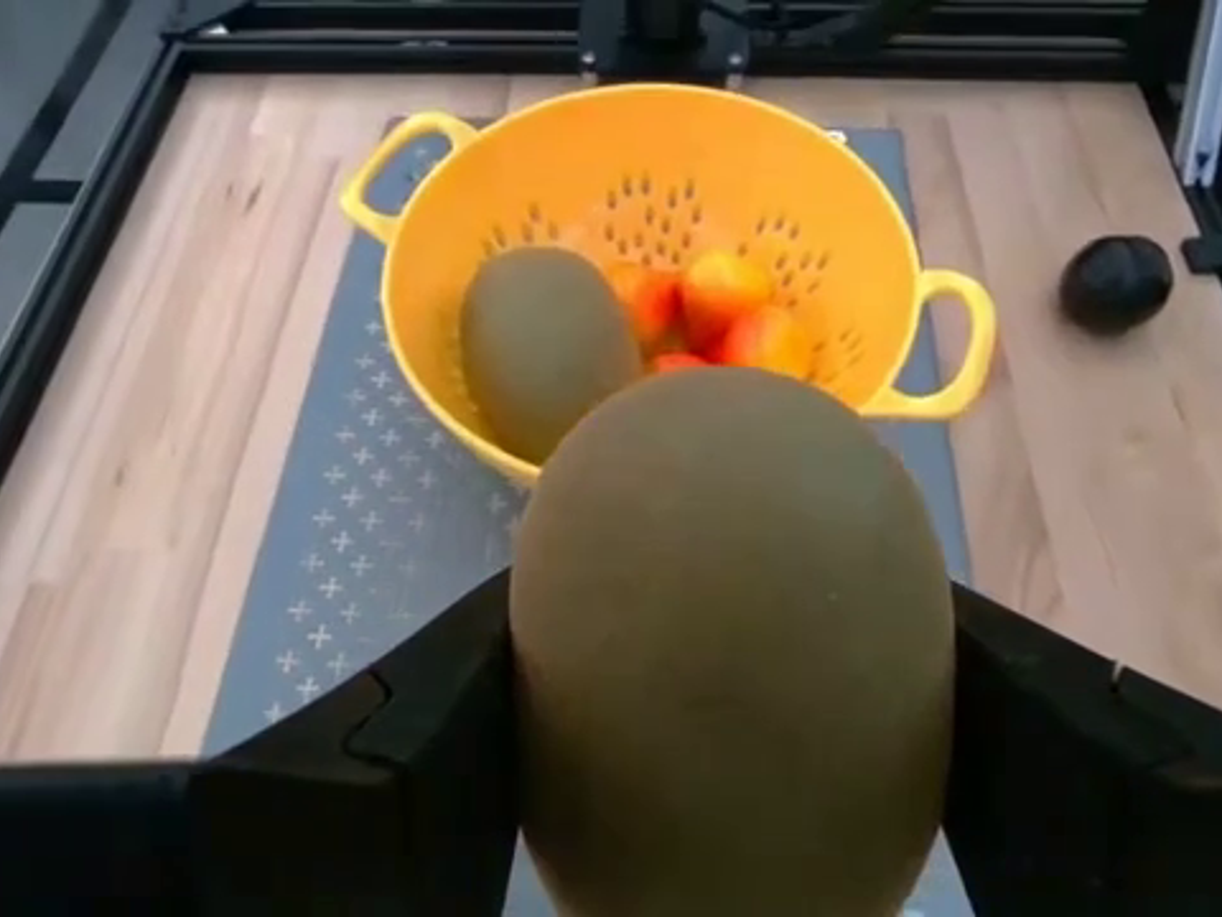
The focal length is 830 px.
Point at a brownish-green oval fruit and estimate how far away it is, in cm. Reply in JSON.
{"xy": [731, 635], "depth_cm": 7.3}
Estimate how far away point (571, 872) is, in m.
0.079
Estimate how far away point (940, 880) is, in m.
0.220
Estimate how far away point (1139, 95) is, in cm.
60.9
